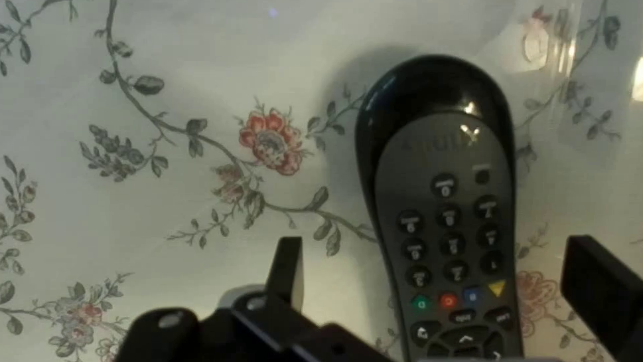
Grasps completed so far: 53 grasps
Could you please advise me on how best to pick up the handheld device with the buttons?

Grip it gently by its sides so that no buttons get pressed.

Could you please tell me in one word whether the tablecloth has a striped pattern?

Floral

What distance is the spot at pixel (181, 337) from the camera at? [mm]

around 101 mm

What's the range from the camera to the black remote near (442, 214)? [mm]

around 153 mm

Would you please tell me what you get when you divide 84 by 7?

It is 12.

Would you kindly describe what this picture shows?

A dark remote control with colourful buttons lies on a pale, flower-patterned surface, with the black fingers of a gripper at the bottom and right edges.

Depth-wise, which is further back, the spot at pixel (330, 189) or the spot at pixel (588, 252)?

the spot at pixel (330, 189)

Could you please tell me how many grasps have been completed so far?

So far, 53 grasps have been completed.

